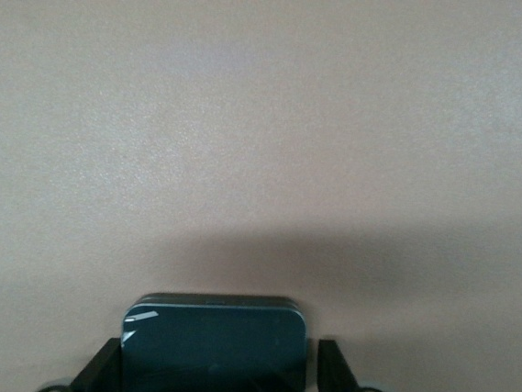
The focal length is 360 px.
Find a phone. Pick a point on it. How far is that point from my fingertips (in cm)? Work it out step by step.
Where the fingertips would meet: at (226, 351), depth ≈ 16.4 cm
Phone: at (214, 364), depth ≈ 13.8 cm
Forward = object depth − fingertip depth = 13.8 − 16.4 = -2.6 cm
Right of the fingertips ≈ -0.3 cm
Down from the fingertips ≈ -0.4 cm
Straight-line distance = √(forward² + right² + down²) = √((-2.6)² + (-0.3)² + (-0.4)²) = 2.6 cm
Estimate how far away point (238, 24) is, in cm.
14.8
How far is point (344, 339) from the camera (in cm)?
15.2
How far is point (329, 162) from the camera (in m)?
0.150
